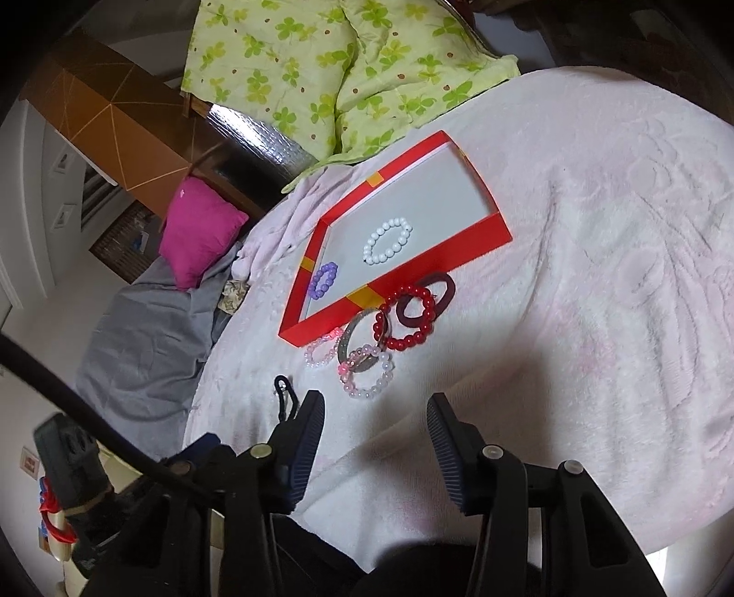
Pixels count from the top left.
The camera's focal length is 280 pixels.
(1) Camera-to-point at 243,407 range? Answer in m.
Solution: 0.364
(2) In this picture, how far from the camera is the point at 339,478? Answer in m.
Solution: 0.193
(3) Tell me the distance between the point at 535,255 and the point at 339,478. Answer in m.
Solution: 0.220
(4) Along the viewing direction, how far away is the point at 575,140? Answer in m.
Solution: 0.195
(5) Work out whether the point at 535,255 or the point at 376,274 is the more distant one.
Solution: point at 376,274
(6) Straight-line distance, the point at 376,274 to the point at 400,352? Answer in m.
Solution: 0.106
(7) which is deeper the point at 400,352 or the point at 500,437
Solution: point at 400,352
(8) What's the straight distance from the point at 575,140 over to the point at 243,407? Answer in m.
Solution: 0.540
